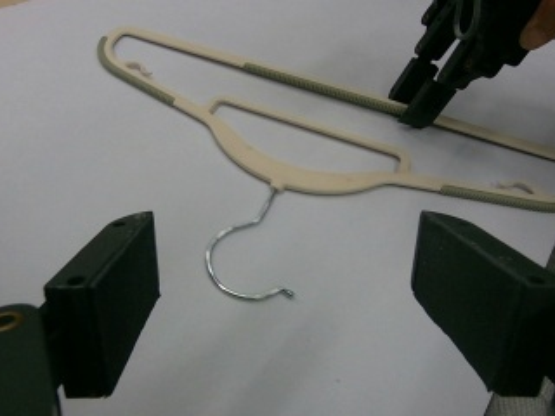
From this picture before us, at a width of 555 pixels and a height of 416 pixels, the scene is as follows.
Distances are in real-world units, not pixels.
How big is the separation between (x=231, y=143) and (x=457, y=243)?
198mm

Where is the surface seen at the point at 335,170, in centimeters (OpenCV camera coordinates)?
(4.0, -2.6, 26.5)

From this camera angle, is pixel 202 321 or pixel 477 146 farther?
pixel 477 146

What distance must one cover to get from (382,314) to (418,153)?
0.470 feet

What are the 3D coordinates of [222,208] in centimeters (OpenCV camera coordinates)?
(-3.4, 0.1, 22.8)

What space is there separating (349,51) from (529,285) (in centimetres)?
36.0

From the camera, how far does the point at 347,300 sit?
20.0 cm

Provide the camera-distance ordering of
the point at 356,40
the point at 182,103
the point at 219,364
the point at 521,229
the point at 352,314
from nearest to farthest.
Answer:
1. the point at 219,364
2. the point at 352,314
3. the point at 521,229
4. the point at 182,103
5. the point at 356,40

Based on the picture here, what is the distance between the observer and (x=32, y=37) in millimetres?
331

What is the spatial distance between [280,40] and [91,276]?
0.363m

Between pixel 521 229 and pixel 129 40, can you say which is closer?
pixel 521 229

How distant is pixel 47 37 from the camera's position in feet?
1.090

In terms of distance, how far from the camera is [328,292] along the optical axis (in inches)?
7.95

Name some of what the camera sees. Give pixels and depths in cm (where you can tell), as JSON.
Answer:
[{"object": "hook", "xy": [210, 260], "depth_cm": 20.3}, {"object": "hanger", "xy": [306, 177]}]

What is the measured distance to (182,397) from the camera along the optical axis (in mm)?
158

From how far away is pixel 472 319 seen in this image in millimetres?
82

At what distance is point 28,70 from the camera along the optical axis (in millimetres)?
297

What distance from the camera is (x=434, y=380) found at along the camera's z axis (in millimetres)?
180
